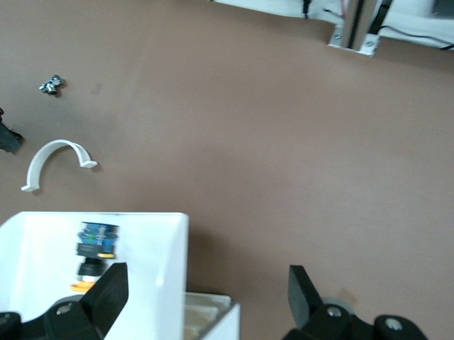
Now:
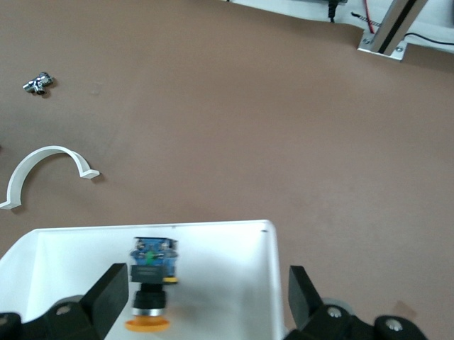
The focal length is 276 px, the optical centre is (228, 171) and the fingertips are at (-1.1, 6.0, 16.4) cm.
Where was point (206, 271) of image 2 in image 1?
[138, 251]
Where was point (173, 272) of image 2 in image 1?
[111, 250]
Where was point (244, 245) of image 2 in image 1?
[165, 233]
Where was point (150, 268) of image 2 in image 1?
[89, 246]
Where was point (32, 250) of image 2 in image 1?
[20, 228]
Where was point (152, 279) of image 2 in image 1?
[90, 254]
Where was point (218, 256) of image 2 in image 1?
[146, 240]
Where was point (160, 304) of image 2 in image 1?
[97, 273]
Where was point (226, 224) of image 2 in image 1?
[153, 215]
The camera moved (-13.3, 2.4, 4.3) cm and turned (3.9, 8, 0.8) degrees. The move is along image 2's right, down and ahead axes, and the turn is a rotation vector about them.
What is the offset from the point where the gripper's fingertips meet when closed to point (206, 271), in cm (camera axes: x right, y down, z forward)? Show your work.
In image 1: (138, 251)
Lens distortion: small
Without the rotation = (138, 251) rotated by (-3.9, -8, -0.8) degrees = (92, 279)
Shift in x = 92 - 206 = -114 px
Pixels from centre = 92 - 228 = -136 px
Depth = (focal length * move right - pixels from centre * move ahead) / shift = (276 * (-13.3) - (-136) * 4.3) / (-114) = (-3670.8 - (-584.8)) / (-114) = -3086 / (-114) = 27.1 cm
Right of the camera = (x - centre x) * depth / focal length = (206 - 228) * 27.1 / 276 = -2.2 cm
Down from the camera = (y - centre y) * depth / focal length = (271 - 171) * 27.1 / 276 = 9.8 cm
Offset = (right, down, depth) - fingertips = (-2.2, 9.8, 27.1) - (-1.1, 6.0, 16.4) = (-1.1, 3.8, 10.7) cm
Between the fingers? no
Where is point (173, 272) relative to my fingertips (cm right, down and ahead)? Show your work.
In image 1: (111, 250)
Lens distortion: small
Without the rotation = (111, 250) rotated by (-3.9, -8, -0.8) degrees = (60, 280)
Shift in x = 60 - 173 = -113 px
Pixels from centre = 60 - 228 = -168 px
Depth = (focal length * move right - pixels from centre * move ahead) / shift = (276 * (-13.3) - (-168) * 4.3) / (-113) = (-3670.8 - (-722.4)) / (-113) = -2948.4 / (-113) = 26.1 cm
Right of the camera ~ -5.3 cm
Down from the camera ~ 9.7 cm
Offset = (right, down, depth) - fingertips = (-5.3, 9.7, 26.1) - (-1.1, 6.0, 16.4) = (-4.2, 3.7, 9.7) cm
Between the fingers? no
